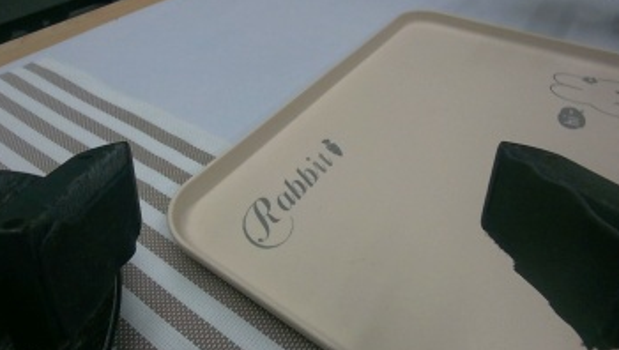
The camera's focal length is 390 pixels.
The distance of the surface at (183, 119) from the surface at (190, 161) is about 52 mm.
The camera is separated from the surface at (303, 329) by 172 mm.
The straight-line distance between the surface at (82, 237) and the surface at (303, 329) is 128 mm.
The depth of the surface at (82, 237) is 65 mm.
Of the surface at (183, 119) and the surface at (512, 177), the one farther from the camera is the surface at (183, 119).
